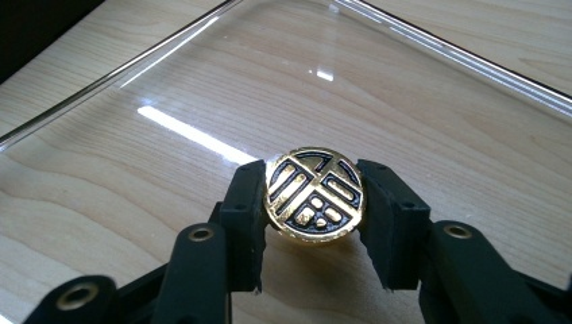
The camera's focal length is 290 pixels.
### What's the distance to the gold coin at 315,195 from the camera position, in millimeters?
roughly 87 mm

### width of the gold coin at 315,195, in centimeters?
roughly 2.9 cm

